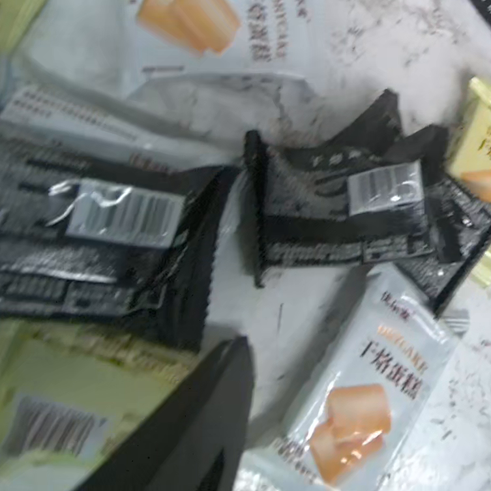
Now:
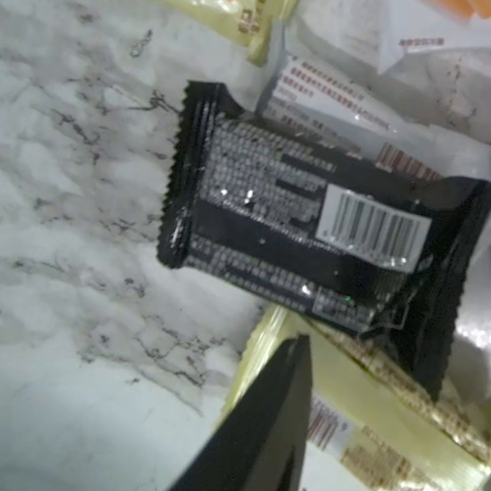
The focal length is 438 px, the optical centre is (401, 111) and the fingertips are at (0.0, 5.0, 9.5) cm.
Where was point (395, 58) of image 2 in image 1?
[137, 84]
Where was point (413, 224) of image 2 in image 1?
[168, 203]
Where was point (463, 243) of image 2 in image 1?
[211, 219]
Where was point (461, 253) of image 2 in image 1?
[210, 229]
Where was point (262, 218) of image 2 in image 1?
out of view
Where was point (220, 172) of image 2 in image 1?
out of view
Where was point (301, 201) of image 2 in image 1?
[50, 201]
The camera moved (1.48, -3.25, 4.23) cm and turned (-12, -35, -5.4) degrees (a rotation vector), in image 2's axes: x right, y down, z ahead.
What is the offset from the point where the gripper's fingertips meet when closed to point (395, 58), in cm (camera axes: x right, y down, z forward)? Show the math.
In image 1: (137, 84)
Lens distortion: small
Without the rotation = (137, 84) rotated by (12, 35, 5.4) degrees = (435, -13)
Shift in y = -13 - 58 = -71 px
Pixels from centre = -13 - 111 = -124 px
Depth = (focal length * move down - pixels from centre * move ahead) / shift = (438 * (-3.25) - (-124) * 4.23) / (-71) = (-1423.5 - (-524.52)) / (-71) = -898.98 / (-71) = 12.7 cm
Right of the camera = (x - centre x) * depth / focal length = (395 - 401) * 12.7 / 438 = -0.2 cm
Down from the camera = (y - centre y) * depth / focal length = (58 - 111) * 12.7 / 438 = -1.5 cm
Offset = (right, down, depth) - fingertips = (-0.2, -1.5, 12.7) - (0.0, 5.0, 9.5) = (-0.2, -6.5, 3.2) cm
If I closed now, would that point be between the fingertips? no
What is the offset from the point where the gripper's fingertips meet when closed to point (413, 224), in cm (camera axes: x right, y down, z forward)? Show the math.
In image 1: (168, 203)
Lens distortion: small
Without the rotation = (168, 203) rotated by (12, 35, 5.4) degrees = (454, 95)
Shift in y = 95 - 224 = -129 px
Pixels from centre = 95 - 111 = -16 px
Depth = (focal length * move down - pixels from centre * move ahead) / shift = (438 * (-3.25) - (-16) * 4.23) / (-129) = (-1423.5 - (-67.68)) / (-129) = -1355.82 / (-129) = 10.5 cm
Right of the camera: about 0.3 cm
Down from the camera: about 2.5 cm
Offset = (right, down, depth) - fingertips = (0.3, 2.5, 10.5) - (0.0, 5.0, 9.5) = (0.3, -2.5, 1.0) cm
If I closed now, would that point be between the fingertips? no
